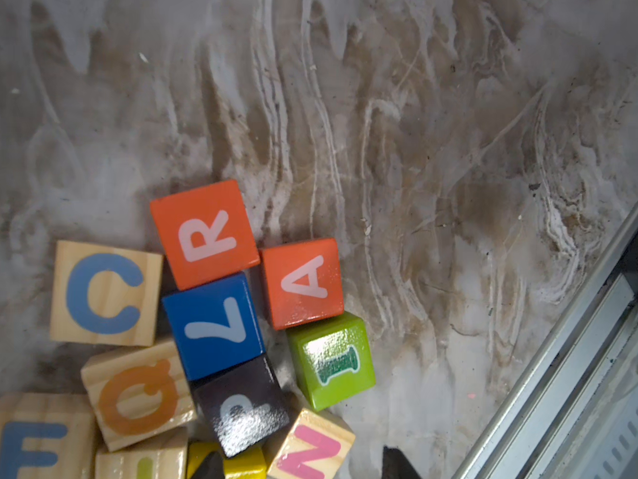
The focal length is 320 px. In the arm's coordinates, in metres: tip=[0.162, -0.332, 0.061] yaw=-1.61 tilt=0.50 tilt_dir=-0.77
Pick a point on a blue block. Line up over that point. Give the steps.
Blue block: at (212, 313)
Where the gripper would land: (277, 409)
Gap right in the image ≈ -0.024 m
Gap up in the image ≈ 0.038 m
Image right, in the arm's axes = (cos(yaw), sin(yaw)) = (cos(-1.61), sin(-1.61)) = (-0.039, -0.999)
Image up, in the arm's axes = (-sin(yaw), cos(yaw)) = (0.999, -0.039)
Move = gap right * image right + gap up * image up = -0.024 * (-0.039, -0.999) + 0.038 * (0.999, -0.039) = (0.039, 0.022) m
New position = tip + move = (0.162, -0.332) + (0.039, 0.022) = (0.201, -0.310) m
Length of the move = sqrt(0.039^2 + 0.022^2) = 0.045 m
Lined up before the move (within 0.02 m)? 0.045 >= 0.02, so no
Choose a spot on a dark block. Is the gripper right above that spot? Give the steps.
Dark block: at (241, 402)
Where the gripper would land: (277, 409)
Gap right in the image ≈ -0.013 m
Gap up in the image ≈ 0.004 m
Image right, in the arm's axes = (cos(yaw), sin(yaw)) = (cos(-1.61), sin(-1.61)) = (-0.039, -0.999)
Image up, in the arm's axes = (-sin(yaw), cos(yaw)) = (0.999, -0.039)
Move = gap right * image right + gap up * image up = -0.013 * (-0.039, -0.999) + 0.004 * (0.999, -0.039) = (0.005, 0.013) m
New position = tip + move = (0.162, -0.332) + (0.005, 0.013) = (0.167, -0.319) m
Length of the move = sqrt(0.005^2 + 0.013^2) = 0.014 m
Lined up (within 0.02 m)? 0.014 < 0.02, so yes
